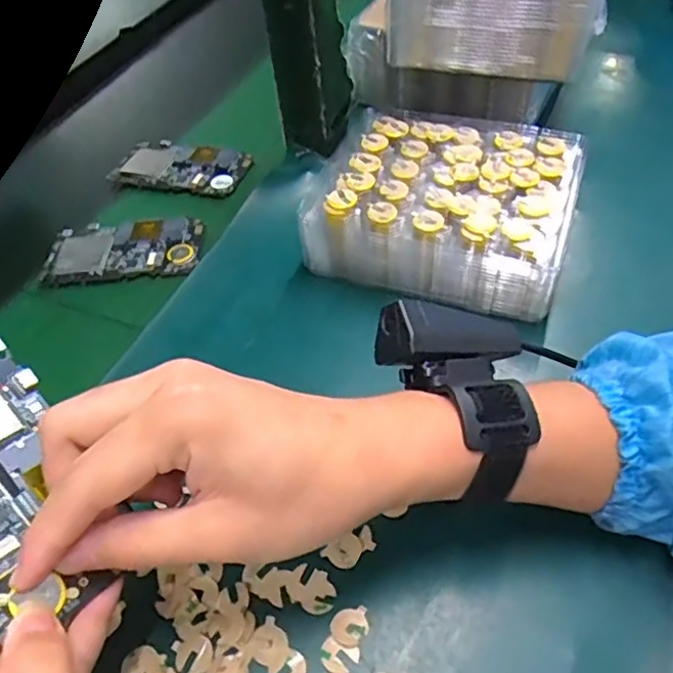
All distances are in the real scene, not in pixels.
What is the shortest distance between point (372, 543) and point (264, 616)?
0.210 ft

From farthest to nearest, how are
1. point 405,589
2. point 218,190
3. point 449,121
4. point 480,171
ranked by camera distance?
point 218,190, point 449,121, point 480,171, point 405,589

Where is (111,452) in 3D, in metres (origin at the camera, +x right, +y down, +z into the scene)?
(-0.081, 0.042, 0.222)

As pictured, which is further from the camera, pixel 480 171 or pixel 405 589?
pixel 480 171

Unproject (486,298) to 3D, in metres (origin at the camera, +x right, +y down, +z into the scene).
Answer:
(0.099, -0.025, 0.405)

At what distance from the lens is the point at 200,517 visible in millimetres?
232

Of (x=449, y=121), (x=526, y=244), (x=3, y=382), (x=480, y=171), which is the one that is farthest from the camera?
(x=449, y=121)

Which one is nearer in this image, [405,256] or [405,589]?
[405,589]

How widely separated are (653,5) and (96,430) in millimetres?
755

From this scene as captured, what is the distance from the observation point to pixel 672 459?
25.9 cm

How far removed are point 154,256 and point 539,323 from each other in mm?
292

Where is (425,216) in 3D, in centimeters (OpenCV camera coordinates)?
(5.8, -7.8, 40.0)

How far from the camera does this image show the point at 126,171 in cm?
56.4

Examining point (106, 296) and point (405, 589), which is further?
point (106, 296)

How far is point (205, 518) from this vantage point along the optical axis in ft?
0.760

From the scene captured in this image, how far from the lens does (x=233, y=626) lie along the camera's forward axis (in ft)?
0.971

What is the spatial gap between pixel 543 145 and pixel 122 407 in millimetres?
345

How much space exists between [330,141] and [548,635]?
394 mm

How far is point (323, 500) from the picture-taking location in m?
0.238

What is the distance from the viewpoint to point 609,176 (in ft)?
1.730

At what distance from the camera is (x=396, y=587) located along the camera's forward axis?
1.003ft

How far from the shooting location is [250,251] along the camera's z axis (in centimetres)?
46.6

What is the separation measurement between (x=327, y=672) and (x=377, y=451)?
0.377ft
